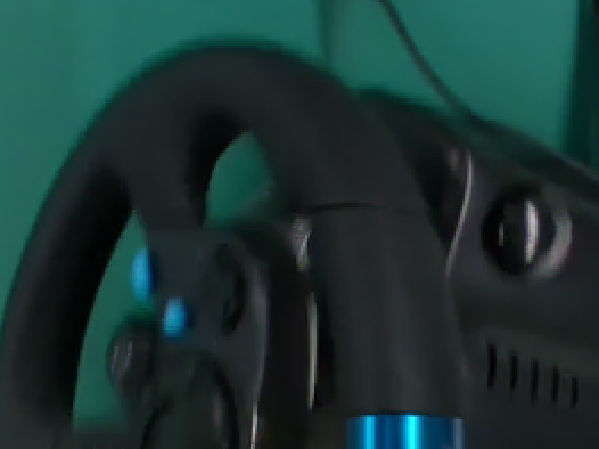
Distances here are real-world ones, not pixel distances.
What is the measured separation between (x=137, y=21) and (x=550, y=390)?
263mm

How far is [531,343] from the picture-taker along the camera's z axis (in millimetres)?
373

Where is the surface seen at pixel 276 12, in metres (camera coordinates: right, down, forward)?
(-0.011, -0.100, 0.491)

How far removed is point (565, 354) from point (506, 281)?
0.04 metres

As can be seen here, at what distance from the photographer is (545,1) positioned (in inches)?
18.68

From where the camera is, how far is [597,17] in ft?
1.54

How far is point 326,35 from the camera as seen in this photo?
48.9cm

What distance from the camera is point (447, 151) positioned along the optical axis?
362mm

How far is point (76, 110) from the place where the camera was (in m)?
0.51

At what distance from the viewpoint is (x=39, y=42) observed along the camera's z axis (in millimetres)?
508

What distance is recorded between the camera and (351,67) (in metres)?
0.49

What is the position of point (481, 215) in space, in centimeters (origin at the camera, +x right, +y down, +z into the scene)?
(6.5, -0.3, 36.3)

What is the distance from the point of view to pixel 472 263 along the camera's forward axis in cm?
36.0

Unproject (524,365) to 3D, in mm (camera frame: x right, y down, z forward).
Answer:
(82, 52, 368)
